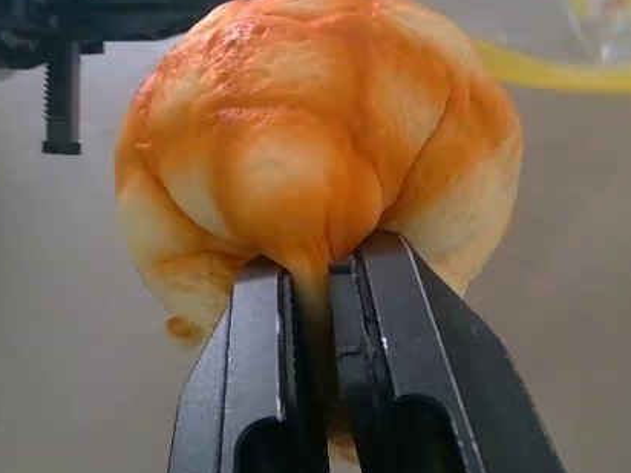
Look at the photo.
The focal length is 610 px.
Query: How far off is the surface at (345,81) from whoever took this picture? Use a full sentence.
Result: Seen from the camera, the surface at (345,81) lies at a depth of 8.9 cm.
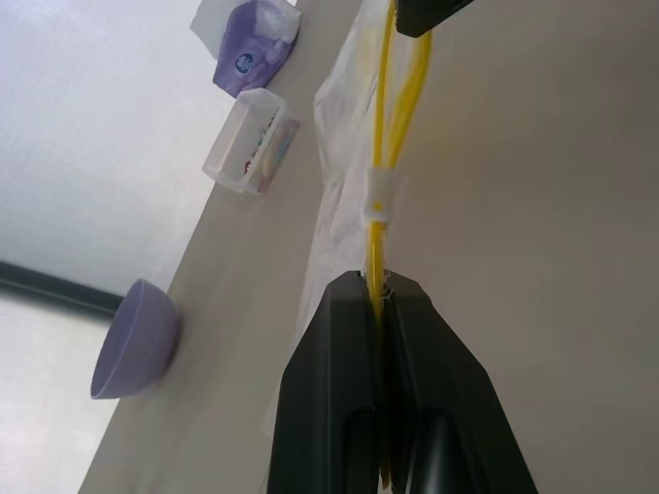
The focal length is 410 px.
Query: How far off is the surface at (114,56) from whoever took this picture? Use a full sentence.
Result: Seen from the camera, the surface at (114,56) lies at a depth of 69.4 cm.
